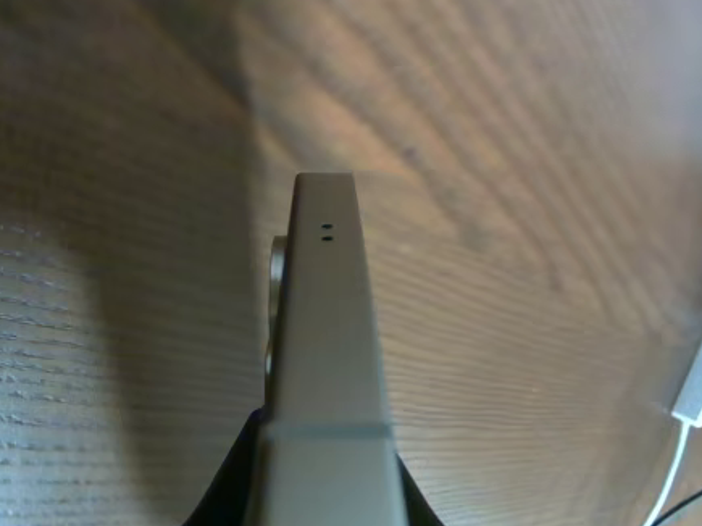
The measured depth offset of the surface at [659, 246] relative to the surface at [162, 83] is 26.1 centimetres.
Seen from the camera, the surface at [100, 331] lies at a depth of 11.4 centimetres.
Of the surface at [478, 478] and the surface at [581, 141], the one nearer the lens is the surface at [581, 141].
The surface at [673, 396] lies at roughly 55.5 centimetres from the camera.
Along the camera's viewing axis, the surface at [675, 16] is 27.1 centimetres out.
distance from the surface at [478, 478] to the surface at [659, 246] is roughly 21.1 centimetres
